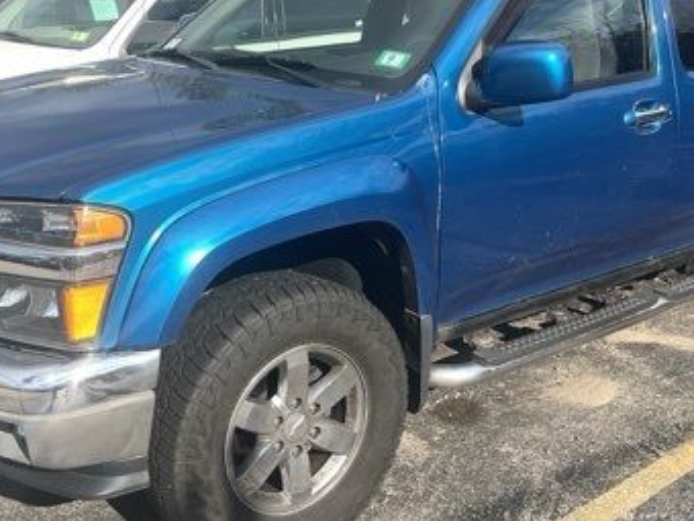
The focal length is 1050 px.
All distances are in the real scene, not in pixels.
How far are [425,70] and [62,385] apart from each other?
144 cm

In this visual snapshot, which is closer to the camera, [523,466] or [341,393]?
[341,393]

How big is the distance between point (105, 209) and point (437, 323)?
4.09 ft

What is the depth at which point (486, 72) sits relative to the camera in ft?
10.6

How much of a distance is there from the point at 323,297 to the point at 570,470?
4.07 feet

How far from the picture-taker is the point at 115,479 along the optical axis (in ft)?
8.99

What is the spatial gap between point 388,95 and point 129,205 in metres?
0.94

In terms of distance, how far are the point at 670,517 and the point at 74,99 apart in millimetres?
2343

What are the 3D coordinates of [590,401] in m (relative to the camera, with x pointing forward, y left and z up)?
(4.18, -0.97, -0.56)

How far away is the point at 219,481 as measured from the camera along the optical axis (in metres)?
2.85

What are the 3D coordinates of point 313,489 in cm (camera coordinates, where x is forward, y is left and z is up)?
(315, 10, -68)

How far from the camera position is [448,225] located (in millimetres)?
3266

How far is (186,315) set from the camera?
107 inches

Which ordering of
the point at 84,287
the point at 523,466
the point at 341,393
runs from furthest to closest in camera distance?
the point at 523,466
the point at 341,393
the point at 84,287

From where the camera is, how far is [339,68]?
345 cm

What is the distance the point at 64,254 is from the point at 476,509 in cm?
159

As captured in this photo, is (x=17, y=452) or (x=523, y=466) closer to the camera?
(x=17, y=452)

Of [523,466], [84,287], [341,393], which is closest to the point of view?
[84,287]

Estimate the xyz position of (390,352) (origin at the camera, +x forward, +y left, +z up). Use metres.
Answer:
(3.15, -0.13, -0.27)

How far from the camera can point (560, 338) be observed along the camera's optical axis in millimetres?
3699

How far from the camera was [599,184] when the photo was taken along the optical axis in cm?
370

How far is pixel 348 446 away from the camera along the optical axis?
10.4 ft

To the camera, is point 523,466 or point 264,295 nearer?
point 264,295
